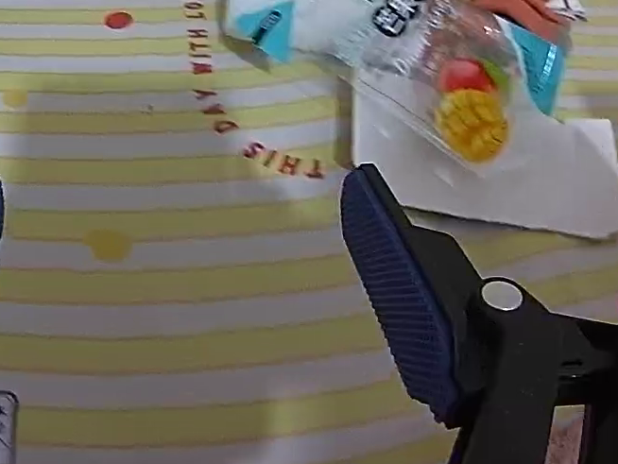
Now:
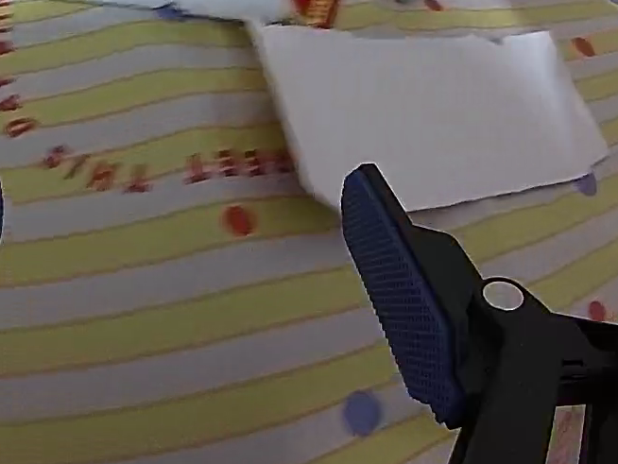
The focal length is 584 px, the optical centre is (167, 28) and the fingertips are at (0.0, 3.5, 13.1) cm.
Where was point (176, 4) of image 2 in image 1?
[335, 52]
